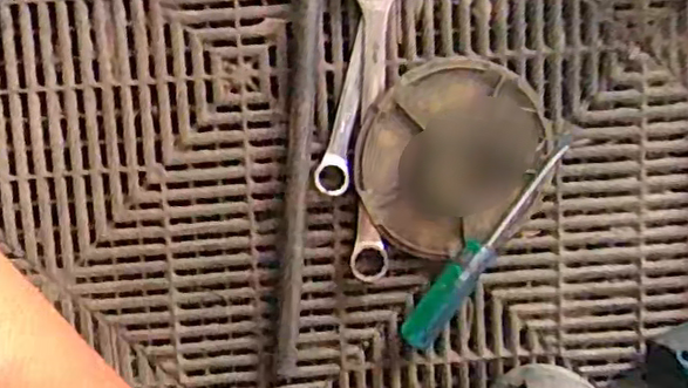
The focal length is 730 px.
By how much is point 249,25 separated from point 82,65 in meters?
0.120

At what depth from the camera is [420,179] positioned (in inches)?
20.33

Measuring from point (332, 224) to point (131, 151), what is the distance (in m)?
0.154

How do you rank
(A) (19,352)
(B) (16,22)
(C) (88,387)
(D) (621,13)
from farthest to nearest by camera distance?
(D) (621,13) → (B) (16,22) → (C) (88,387) → (A) (19,352)

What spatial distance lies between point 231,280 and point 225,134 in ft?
0.357

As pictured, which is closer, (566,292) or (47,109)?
(47,109)

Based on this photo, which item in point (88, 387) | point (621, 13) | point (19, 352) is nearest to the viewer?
point (19, 352)

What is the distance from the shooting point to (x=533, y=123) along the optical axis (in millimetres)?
537

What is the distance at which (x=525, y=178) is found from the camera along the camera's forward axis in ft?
1.752

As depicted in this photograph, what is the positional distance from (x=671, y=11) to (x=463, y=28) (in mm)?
146

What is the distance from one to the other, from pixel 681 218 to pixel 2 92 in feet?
1.655

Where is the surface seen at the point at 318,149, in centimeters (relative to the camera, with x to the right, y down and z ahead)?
(-1.9, -3.2, 51.8)

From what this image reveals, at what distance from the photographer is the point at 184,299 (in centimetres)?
53.5

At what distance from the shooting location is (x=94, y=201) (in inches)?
19.96

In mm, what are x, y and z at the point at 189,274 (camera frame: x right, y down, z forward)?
(-115, 60, 532)

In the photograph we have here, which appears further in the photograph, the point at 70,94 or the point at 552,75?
the point at 552,75

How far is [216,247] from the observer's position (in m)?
0.531

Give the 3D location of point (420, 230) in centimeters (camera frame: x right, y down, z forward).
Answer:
(5.3, 2.6, 54.1)

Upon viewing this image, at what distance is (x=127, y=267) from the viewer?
0.523 m

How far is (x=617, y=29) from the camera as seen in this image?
54.2 cm

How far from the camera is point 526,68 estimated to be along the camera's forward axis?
0.542 meters

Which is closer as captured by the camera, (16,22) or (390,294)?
(16,22)

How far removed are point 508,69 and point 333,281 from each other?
0.646 ft
